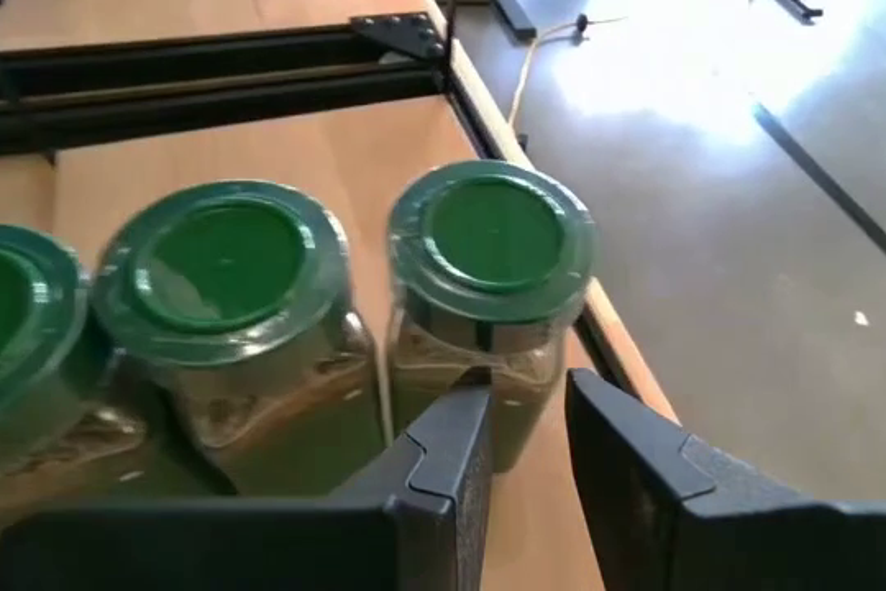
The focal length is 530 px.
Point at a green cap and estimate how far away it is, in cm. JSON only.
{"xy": [25, 358], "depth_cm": 8.4}
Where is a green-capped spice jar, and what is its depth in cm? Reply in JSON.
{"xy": [493, 232], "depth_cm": 11.1}
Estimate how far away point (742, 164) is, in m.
1.661
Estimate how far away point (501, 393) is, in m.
0.121
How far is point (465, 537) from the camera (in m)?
0.064
